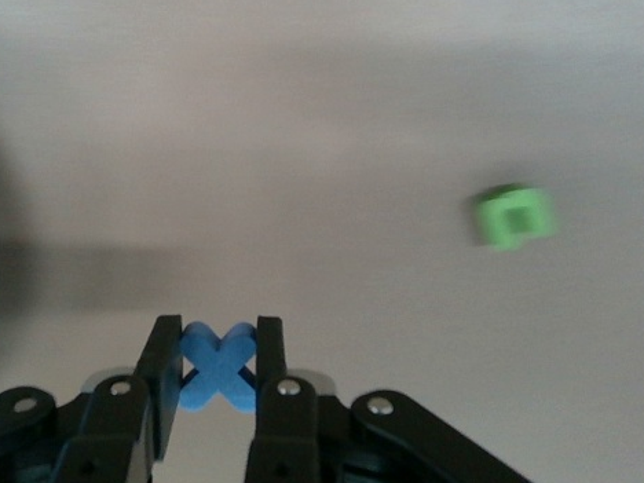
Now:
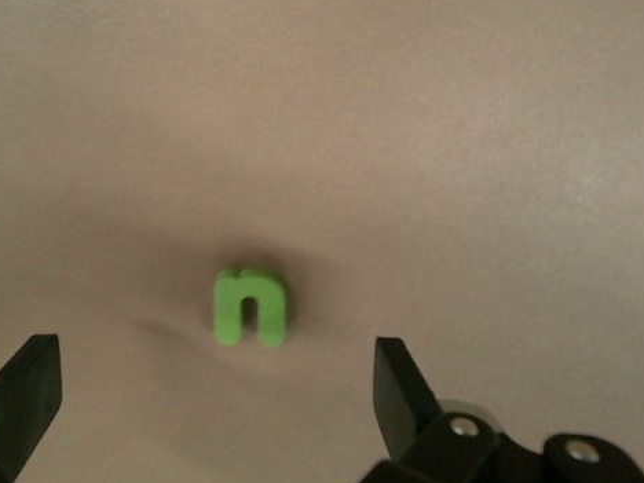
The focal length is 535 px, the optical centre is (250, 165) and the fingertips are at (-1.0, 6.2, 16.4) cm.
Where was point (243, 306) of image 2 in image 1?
[508, 215]
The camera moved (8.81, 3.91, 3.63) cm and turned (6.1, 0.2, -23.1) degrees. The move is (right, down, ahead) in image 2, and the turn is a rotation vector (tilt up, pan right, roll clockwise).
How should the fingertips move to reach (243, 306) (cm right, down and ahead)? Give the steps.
Same point in image 1: (508, 215)
Lens distortion: small
With the camera's turn undone = (508, 215) rotated by (-6.1, -0.2, 23.1) degrees = (460, 372)
Parallax in x = 460 - 243 = 217 px
Pixels from centre = 460 - 250 = 210 px
Depth = (focal length * move right - pixels from centre * move ahead) / parallax = (535 * 8.81 - 210 * 3.63) / 217 = (4713.35 - 762.3) / 217 = 3951.05 / 217 = 18.2 cm
Right of the camera = (x - centre x) * depth / focal length = (243 - 250) * 18.2 / 535 = -0.2 cm
Down from the camera = (y - centre y) * depth / focal length = (306 - 165) * 18.2 / 535 = 4.8 cm
Offset = (right, down, depth) - fingertips = (-0.2, 4.8, 18.2) - (-1.0, 6.2, 16.4) = (0.8, -1.4, 1.8) cm
Is that point where the fingertips would close? no
